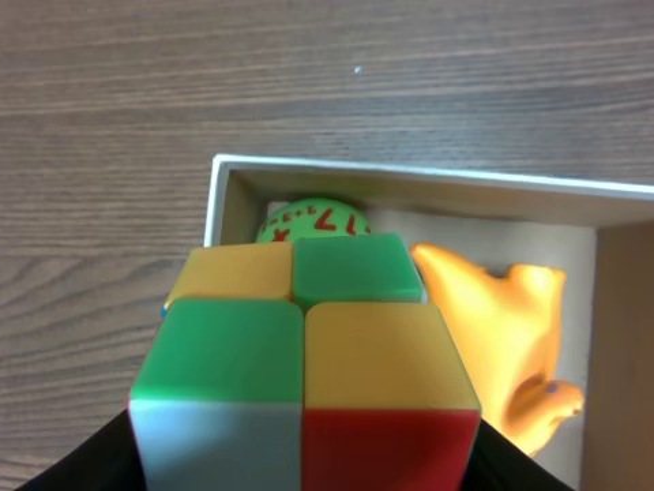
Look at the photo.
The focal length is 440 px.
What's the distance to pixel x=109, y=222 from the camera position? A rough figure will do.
26 centimeters
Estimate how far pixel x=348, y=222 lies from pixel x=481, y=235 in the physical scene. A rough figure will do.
9 centimeters
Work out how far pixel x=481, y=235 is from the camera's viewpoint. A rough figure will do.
25 centimeters
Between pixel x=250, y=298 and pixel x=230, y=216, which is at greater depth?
Pixel x=230, y=216
